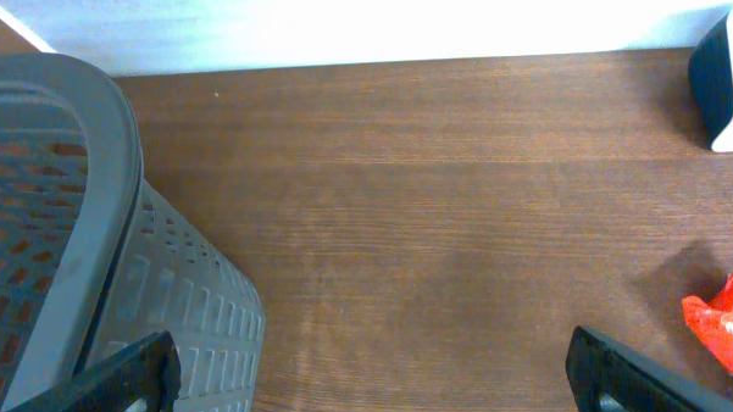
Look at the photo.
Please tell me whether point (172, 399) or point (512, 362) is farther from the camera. Point (512, 362).
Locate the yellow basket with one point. I don't see the yellow basket anywhere in the frame.
